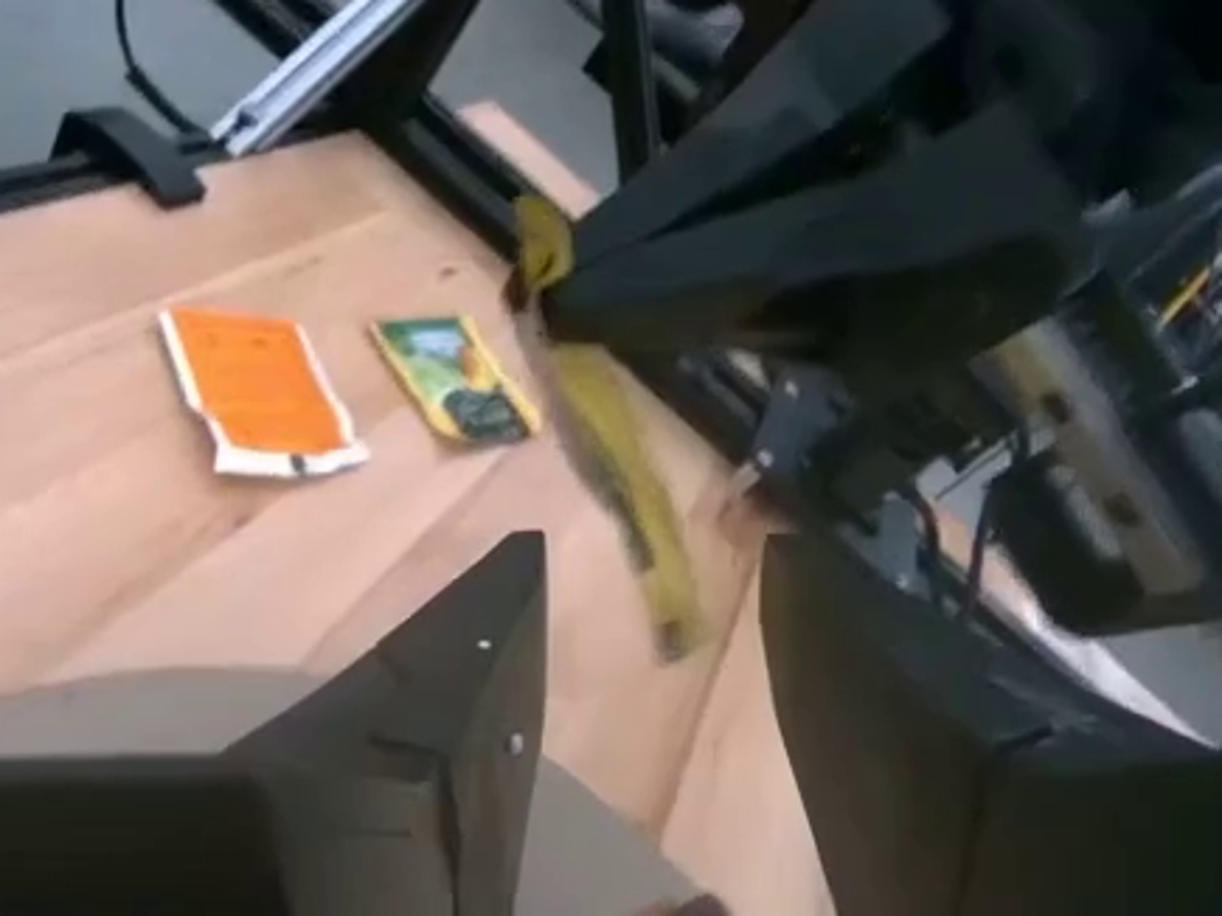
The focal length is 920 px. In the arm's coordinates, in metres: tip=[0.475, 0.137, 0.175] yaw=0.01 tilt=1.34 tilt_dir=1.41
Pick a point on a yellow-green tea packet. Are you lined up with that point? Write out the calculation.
Yellow-green tea packet: at (478, 408)
Where the gripper would land if lowered straight down: below the image
Gap right in the image: about 0.054 m
Gap up in the image: about 0.264 m
Image right, in the arm's axes = (cos(yaw), sin(yaw)) = (cos(0.01), sin(0.01)) = (1.000, 0.010)
Image up, in the arm's axes = (-sin(yaw), cos(yaw)) = (-0.010, 1.000)
Move = gap right * image right + gap up * image up = 0.054 * (1.000, 0.010) + 0.264 * (-0.010, 1.000) = (0.051, 0.265) m
Goal = tip + move = (0.475, 0.137) + (0.051, 0.265) = (0.526, 0.402) m
Length of the move = sqrt(0.051^2 + 0.265^2) = 0.270 m
Lined up (within 0.02 m)? 0.270 >= 0.02, so no
